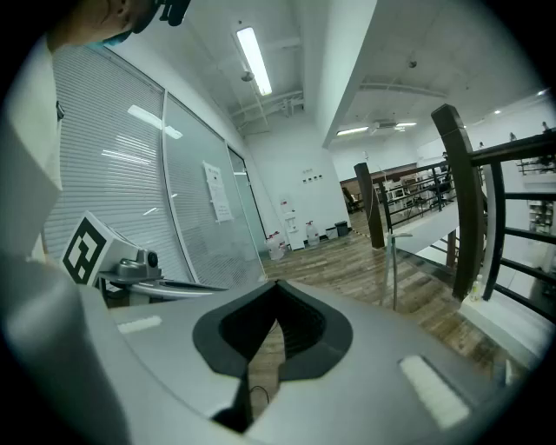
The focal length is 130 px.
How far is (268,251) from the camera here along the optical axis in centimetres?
278.6

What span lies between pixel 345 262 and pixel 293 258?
3.403ft

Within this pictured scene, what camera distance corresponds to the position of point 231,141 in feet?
7.27

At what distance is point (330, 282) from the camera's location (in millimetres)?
1371

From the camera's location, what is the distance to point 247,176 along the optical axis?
2.98 meters

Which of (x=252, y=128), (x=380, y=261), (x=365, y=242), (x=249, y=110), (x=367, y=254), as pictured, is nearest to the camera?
(x=380, y=261)

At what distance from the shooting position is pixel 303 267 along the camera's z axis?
6.484 ft

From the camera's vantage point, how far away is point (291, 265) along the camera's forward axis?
7.128ft

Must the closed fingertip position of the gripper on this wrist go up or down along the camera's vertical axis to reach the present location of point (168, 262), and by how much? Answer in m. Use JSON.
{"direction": "down", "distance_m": 0.224}

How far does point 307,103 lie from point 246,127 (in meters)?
1.64

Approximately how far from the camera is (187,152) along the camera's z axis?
3.319 ft

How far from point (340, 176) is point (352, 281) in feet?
15.29

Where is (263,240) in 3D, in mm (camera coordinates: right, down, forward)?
(-335, 557, 2975)

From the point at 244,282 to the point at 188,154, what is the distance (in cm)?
147.6

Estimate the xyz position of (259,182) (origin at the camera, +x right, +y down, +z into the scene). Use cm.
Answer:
(-45.6, -82.0, 309.3)

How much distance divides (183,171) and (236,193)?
993mm

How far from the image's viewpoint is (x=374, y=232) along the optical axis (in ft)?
5.48

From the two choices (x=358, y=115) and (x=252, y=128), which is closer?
(x=252, y=128)

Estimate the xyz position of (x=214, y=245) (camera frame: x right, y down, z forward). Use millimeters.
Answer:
(-585, 269, 1116)

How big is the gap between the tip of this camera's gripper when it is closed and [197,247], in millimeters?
1038

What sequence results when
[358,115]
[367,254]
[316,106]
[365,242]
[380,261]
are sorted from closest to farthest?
[380,261] < [367,254] < [365,242] < [316,106] < [358,115]

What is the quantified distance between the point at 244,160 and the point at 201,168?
6.216 feet

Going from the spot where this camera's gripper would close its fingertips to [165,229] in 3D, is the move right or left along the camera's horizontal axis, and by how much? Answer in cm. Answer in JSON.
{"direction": "left", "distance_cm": 70.1}

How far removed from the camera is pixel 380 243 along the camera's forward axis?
1643 millimetres

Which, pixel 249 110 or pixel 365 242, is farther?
pixel 249 110

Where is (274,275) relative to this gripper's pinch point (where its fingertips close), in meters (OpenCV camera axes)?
(-0.045, 0.899, 1.873)

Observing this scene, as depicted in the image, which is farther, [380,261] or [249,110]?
[249,110]
